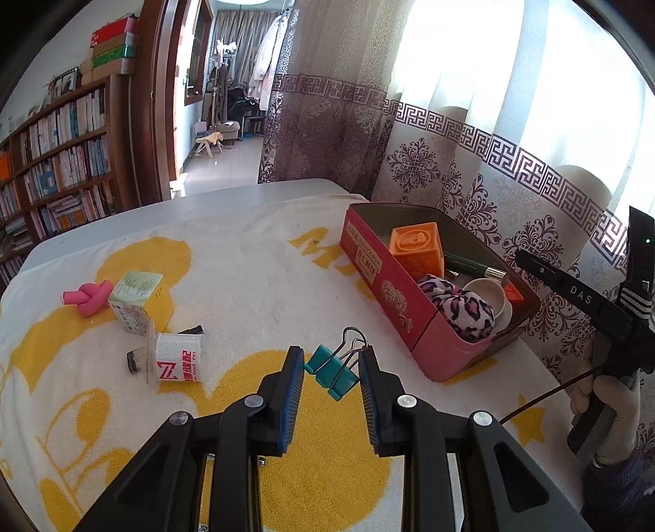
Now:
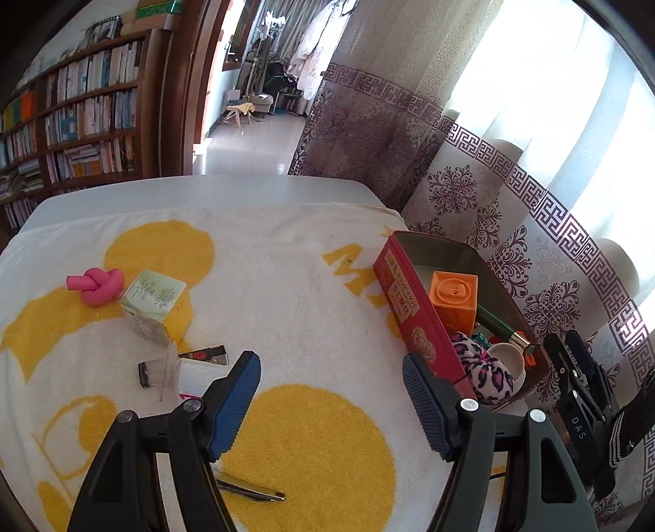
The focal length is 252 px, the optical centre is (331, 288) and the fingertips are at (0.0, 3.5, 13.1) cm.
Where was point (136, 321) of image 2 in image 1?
[123, 315]
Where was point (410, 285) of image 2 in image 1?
[371, 245]
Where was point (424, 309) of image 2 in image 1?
[387, 262]
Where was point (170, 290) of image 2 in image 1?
[149, 282]
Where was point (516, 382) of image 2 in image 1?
[498, 313]
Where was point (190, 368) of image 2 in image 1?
[166, 339]
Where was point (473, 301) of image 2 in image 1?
[434, 243]
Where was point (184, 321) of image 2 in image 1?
[166, 310]
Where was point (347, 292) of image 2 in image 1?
[315, 267]
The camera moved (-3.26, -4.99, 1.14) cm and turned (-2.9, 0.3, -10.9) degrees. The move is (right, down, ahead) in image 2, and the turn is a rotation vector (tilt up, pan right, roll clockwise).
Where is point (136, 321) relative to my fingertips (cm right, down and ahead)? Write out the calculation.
In image 1: (123, 315)
Lens distortion: too large to triangulate
Depth by eye ≈ 16.5 cm
Right of the camera ≈ -16.4 cm
Down from the camera ≈ 2.8 cm
From the fingertips = (right, down, depth) - fingertips = (-16.4, 2.8, 16.5) - (0.0, 3.5, 13.1) = (-16.4, -0.7, 3.4) cm
Would closing now pinch that exact spot? no
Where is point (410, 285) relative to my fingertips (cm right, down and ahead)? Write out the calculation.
In image 1: (371, 245)
Lens distortion: small
Without the rotation = (371, 245) rotated by (2.9, -0.3, 10.9) degrees = (379, 240)
Parallax in y = 240 - 285 = -45 px
Pixels from centre = 240 - 288 = -48 px
Depth = (focal length · move down - pixels from centre · move ahead) / parallax = (252 · (-4.99) - (-48) · 1.14) / (-45) = (-1257.48 - (-54.72)) / (-45) = -1202.76 / (-45) = 26.7 cm
Right of the camera ≈ 8.6 cm
Down from the camera ≈ -0.4 cm
From the fingertips = (right, down, depth) - fingertips = (8.6, -0.4, 26.7) - (0.0, 3.5, 13.1) = (8.6, -3.9, 13.6) cm
Would closing now pinch that exact spot? no
